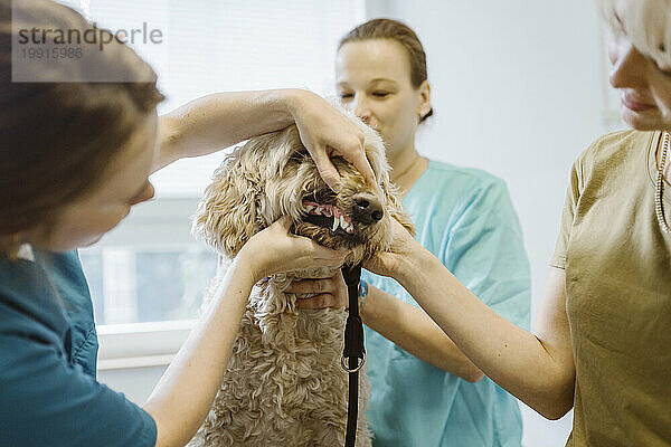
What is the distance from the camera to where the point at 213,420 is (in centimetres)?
107

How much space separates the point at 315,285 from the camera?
1.09m

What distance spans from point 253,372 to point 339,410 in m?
0.17

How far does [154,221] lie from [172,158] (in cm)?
132

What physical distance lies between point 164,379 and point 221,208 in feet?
1.10

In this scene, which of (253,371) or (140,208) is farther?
(140,208)

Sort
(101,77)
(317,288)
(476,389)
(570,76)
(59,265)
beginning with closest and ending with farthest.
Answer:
(101,77) < (59,265) < (317,288) < (476,389) < (570,76)

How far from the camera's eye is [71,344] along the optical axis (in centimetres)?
84

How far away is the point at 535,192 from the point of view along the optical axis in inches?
79.7

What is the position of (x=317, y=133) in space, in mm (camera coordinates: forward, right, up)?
(968, -28, 138)

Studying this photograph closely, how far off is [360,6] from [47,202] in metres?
2.01

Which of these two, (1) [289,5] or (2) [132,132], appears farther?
(1) [289,5]

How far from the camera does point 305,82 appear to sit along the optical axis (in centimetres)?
243

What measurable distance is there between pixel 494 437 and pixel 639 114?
2.87 ft

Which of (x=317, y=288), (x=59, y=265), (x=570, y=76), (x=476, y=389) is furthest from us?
(x=570, y=76)

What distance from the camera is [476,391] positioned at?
1.38 metres

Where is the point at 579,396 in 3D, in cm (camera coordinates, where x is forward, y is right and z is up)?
(101, 39, -28)

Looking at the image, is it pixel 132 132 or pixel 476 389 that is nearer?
pixel 132 132

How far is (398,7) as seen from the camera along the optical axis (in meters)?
2.43

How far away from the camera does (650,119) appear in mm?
786

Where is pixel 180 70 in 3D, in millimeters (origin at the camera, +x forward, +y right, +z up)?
(2227, -546, 539)

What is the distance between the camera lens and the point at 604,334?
0.96 metres

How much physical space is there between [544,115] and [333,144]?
120 cm
